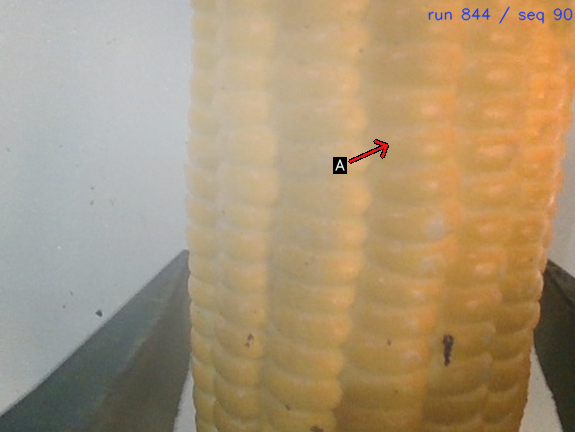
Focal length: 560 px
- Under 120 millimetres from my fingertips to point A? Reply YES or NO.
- YES.
